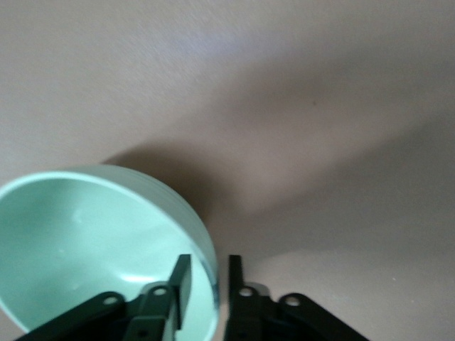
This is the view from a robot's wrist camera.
How far in front of the end effector tip, along its axis, is the pale green bowl near 87,231?
Answer:
30 millimetres
lateral/vertical alignment correction for the pale green bowl near 87,231
Answer:
88 millimetres to the left and 15 millimetres up
